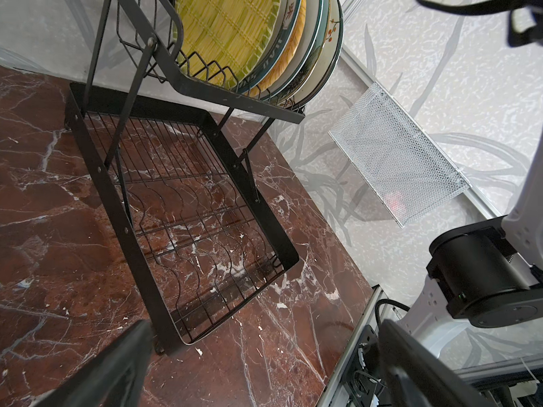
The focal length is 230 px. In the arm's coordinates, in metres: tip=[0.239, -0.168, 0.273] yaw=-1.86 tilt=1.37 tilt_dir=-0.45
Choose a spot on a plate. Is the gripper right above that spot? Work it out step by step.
Plate: pixel (228, 28)
Where the gripper would land: below the image
Gap right in the image: about -0.073 m
Gap up in the image: about 0.320 m
Image right, in the arm's axes = (cos(yaw), sin(yaw)) = (cos(-1.86), sin(-1.86)) = (-0.285, -0.958)
Image up, in the arm's axes = (-sin(yaw), cos(yaw)) = (0.958, -0.285)
Move = gap right * image right + gap up * image up = -0.073 * (-0.285, -0.958) + 0.320 * (0.958, -0.285) = (0.327, -0.021) m
Target = tip + move = (0.239, -0.168) + (0.327, -0.021) = (0.566, -0.189) m
Distance to move = sqrt(0.327^2 + (-0.021)^2) = 0.328 m
Lined up (within 0.02 m)? 0.328 >= 0.02, so no
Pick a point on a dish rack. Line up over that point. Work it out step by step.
Dish rack: pixel (206, 245)
Where the gripper would land: below the image
Gap right in the image: about 0.057 m
Gap up in the image: about 0.235 m
Image right, in the arm's axes = (cos(yaw), sin(yaw)) = (cos(-1.86), sin(-1.86)) = (-0.285, -0.958)
Image up, in the arm's axes = (-sin(yaw), cos(yaw)) = (0.958, -0.285)
Move = gap right * image right + gap up * image up = 0.057 * (-0.285, -0.958) + 0.235 * (0.958, -0.285) = (0.209, -0.122) m
Target = tip + move = (0.239, -0.168) + (0.209, -0.122) = (0.448, -0.290) m
Distance to move = sqrt(0.209^2 + (-0.122)^2) = 0.242 m
Lined up already (within 0.02 m)? 0.242 >= 0.02, so no
